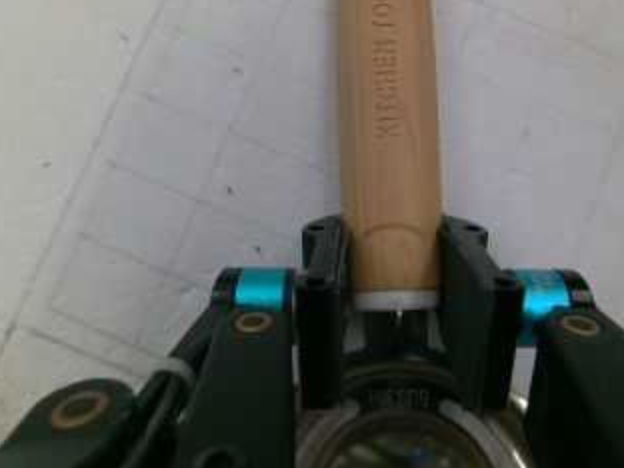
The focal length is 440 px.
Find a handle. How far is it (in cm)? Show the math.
Location: (385, 19)
Edges: (340, 152), (439, 148)
Size in pixels = sqrt((439 - 340)^2 + (152 - 148)^2) = 99 px
Actual size: about 2.1 cm
Depth = focal length * actual size / size in pixels = 440 * 2.1 / 99 = 9.3 cm
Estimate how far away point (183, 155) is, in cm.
11.3
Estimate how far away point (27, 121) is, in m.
0.113
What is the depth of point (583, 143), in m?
0.115
